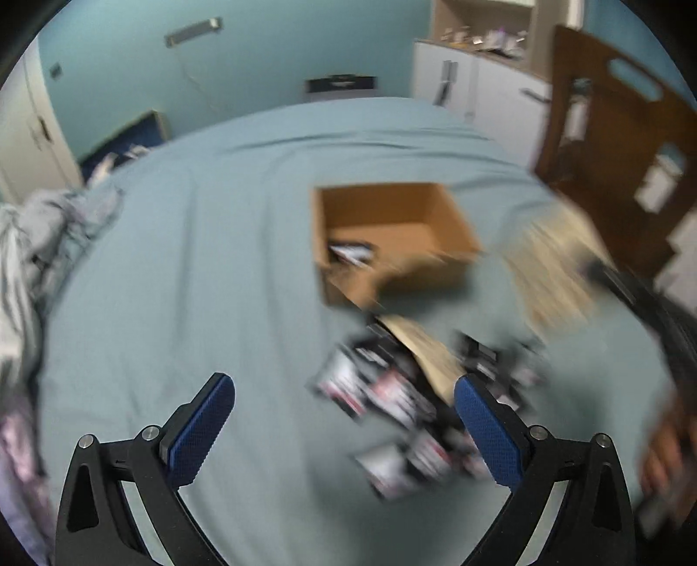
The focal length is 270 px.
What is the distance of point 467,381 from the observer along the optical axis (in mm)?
99

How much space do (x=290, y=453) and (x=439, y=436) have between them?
13.9cm

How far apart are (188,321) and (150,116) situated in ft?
4.977

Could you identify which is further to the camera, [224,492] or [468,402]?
[224,492]

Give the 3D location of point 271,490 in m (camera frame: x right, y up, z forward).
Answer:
(-0.070, -0.182, 0.201)

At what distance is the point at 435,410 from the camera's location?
0.203 m

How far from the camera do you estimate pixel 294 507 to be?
0.634 feet

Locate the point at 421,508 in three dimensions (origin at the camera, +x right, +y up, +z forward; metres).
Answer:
(0.073, -0.202, 0.192)

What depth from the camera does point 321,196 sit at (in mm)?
314

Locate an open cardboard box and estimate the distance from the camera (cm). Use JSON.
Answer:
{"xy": [440, 235], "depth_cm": 34.3}

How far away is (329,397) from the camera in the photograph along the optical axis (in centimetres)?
25.3

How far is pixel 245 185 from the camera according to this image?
43.7 centimetres

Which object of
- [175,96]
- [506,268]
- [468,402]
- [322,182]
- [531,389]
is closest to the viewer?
[468,402]

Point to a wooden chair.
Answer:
(619, 144)

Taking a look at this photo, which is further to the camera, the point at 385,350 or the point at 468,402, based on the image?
the point at 385,350

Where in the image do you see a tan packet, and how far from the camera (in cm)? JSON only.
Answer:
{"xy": [418, 344], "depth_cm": 23.1}

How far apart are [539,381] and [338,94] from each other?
1.638 metres

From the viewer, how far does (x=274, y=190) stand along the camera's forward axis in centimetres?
42.5

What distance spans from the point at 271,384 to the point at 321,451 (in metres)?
0.085

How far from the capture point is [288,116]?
62.4cm
